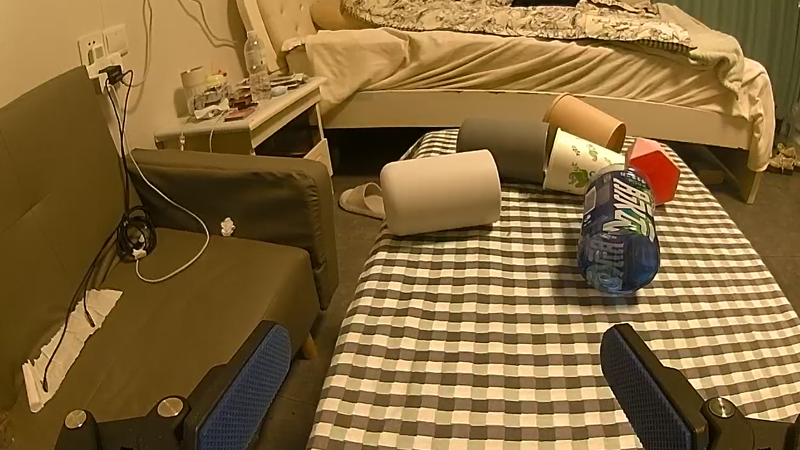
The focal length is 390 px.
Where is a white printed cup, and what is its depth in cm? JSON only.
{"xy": [575, 164], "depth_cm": 38.0}
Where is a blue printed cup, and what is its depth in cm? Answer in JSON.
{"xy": [617, 241], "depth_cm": 25.6}
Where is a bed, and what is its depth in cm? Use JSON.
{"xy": [522, 63], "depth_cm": 121.5}
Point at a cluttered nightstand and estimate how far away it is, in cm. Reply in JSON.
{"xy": [245, 114], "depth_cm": 88.8}
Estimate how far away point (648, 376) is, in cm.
7.9
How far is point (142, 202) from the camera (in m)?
0.725
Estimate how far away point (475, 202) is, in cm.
33.5
